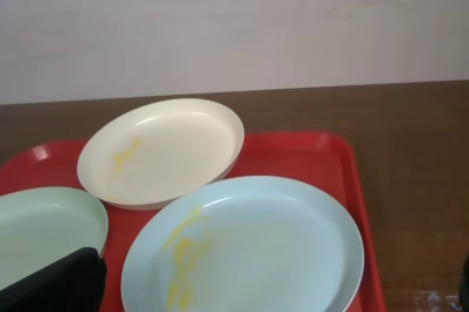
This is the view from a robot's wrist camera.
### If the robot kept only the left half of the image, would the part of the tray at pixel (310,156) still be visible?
No

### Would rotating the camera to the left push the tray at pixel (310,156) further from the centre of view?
Yes

